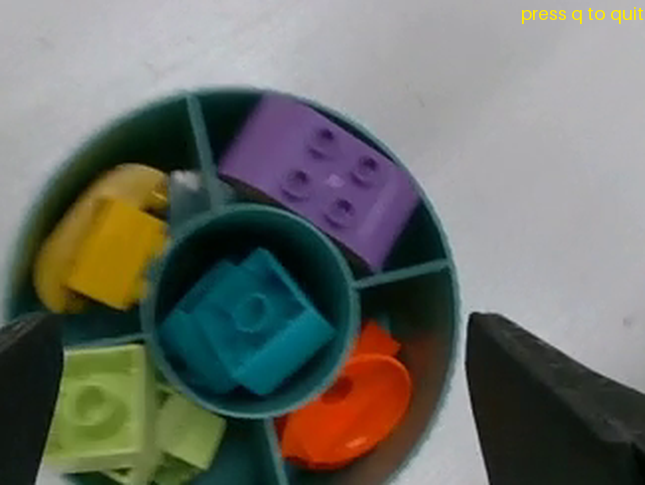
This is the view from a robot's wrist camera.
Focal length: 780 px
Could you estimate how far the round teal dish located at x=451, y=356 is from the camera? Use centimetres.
26.7
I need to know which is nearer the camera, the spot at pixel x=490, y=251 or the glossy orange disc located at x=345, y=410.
glossy orange disc located at x=345, y=410
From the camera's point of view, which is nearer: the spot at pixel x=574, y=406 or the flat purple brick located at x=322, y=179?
spot at pixel x=574, y=406
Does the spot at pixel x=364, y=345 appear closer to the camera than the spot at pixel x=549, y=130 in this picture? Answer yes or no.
Yes
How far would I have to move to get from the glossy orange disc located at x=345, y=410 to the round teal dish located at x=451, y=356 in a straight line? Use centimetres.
4.3
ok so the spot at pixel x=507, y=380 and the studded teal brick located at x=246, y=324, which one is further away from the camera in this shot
studded teal brick located at x=246, y=324
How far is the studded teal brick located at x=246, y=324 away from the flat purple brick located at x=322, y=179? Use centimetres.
5.1
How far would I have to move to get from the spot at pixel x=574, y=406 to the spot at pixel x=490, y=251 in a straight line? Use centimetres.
28.3
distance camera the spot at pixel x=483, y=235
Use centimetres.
37.4
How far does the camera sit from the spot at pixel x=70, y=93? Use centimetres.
33.5
